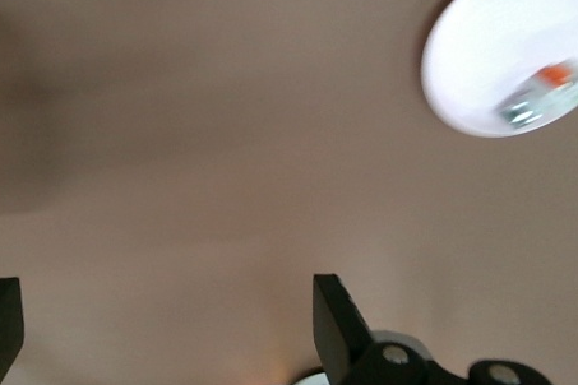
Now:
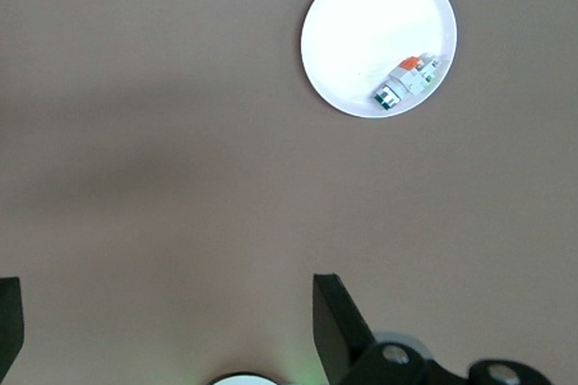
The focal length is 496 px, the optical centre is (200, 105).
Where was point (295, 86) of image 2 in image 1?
[410, 97]
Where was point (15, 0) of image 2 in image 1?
[79, 20]
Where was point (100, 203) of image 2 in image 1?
[188, 226]
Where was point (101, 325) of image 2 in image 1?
[192, 332]
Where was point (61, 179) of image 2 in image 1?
[145, 205]
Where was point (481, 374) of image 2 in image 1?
on the gripper
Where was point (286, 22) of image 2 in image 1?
[406, 29]
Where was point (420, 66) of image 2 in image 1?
[568, 79]
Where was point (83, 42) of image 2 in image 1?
[163, 64]
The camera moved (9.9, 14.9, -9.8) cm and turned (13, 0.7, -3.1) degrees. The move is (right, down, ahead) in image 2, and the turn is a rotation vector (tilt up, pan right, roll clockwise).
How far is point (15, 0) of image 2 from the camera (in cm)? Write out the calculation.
In image 1: (79, 20)
Lens distortion: small
With the camera's turn undone = (79, 20) rotated by (-13, -0.7, 3.1) degrees = (76, 127)
Shift in y = 127 − 0 = 127 px
Pixels from centre = 127 − 105 = 22 px
Depth = (focal length × move down − pixels from centre × move ahead) ÷ shift = (496 × 14.9 − 22 × (-9.8)) ÷ 127 = (7390.4 − (-215.6)) ÷ 127 = 7606 ÷ 127 = 59.9 cm
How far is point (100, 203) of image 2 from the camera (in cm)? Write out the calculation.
In image 1: (188, 226)
Lens distortion: small
With the camera's turn undone = (188, 226) rotated by (-13, -0.7, 3.1) degrees = (170, 353)
Shift in y = 353 − 203 = 150 px
Pixels from centre = 353 − 105 = 248 px
Depth = (focal length × move down − pixels from centre × move ahead) ÷ shift = (496 × 14.9 − 248 × (-9.8)) ÷ 150 = (7390.4 − (-2430.4)) ÷ 150 = 9820.8 ÷ 150 = 65.5 cm
